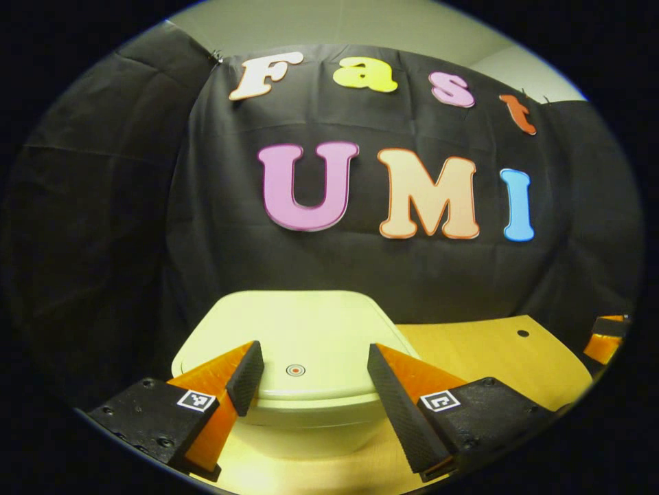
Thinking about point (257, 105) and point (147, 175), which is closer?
point (147, 175)

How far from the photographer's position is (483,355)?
43.9 cm

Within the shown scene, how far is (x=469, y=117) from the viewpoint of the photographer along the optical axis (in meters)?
0.54

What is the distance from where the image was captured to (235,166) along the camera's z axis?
25.22 inches

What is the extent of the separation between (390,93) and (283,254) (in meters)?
0.73

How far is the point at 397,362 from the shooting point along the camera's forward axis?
0.386 ft

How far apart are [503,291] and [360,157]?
0.76m

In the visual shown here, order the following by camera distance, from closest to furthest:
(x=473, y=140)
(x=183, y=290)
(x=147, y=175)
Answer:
1. (x=147, y=175)
2. (x=473, y=140)
3. (x=183, y=290)

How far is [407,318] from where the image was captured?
0.71m

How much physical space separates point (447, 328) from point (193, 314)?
3.194 ft

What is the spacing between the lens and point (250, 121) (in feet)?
1.95

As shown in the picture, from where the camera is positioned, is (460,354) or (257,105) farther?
(257,105)

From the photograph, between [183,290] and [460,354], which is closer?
[460,354]

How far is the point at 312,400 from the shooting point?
0.12 meters

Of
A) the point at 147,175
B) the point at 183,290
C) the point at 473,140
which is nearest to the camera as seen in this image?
the point at 147,175

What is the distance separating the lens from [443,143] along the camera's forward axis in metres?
0.58

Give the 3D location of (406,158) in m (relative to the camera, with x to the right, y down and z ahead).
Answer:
(0.238, -0.307, 0.591)

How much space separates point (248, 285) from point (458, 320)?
0.81m

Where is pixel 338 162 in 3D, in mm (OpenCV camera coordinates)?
(28, -282, 601)

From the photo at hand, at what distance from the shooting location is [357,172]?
61.1 cm

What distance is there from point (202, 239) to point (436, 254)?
32.19 inches

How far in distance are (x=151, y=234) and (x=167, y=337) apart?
0.44m

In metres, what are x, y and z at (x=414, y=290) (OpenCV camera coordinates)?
(0.286, 0.161, 0.680)
